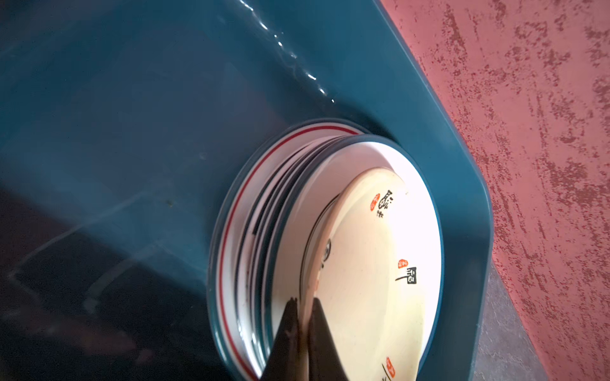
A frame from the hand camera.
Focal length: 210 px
**Question:** Tell me how far into the scene the cream printed plate at (373, 270) sits, measured from the camera. Give it in mm.
**Answer:** About 169mm

**Question:** Tell me how far into the scene the spot at (177, 57) sits, measured from the camera. Give it in mm.
**Answer:** About 133mm

**Question:** Tell me how far into the scene the spot at (106, 294) sits, measured from the camera. Give it in mm.
**Answer:** About 111mm

**Question:** Tell me how far into the scene the spot at (362, 161) sits, measured from the camera. Give it in mm.
**Answer:** About 153mm

**Question:** Tell me how far into the scene the spot at (515, 89) sits, measured from the camera. Give it in mm.
**Answer:** About 245mm

**Question:** Tell me how far into the scene the spot at (362, 324) sits, measured from the camera. Give it in mm.
**Answer:** About 156mm

**Question:** For this image, determine the depth of the spot at (91, 182). Give it in mm.
**Answer:** About 110mm

**Question:** From where this photo was taken, how far away is the spot at (484, 293), in mm?
**Answer:** About 189mm

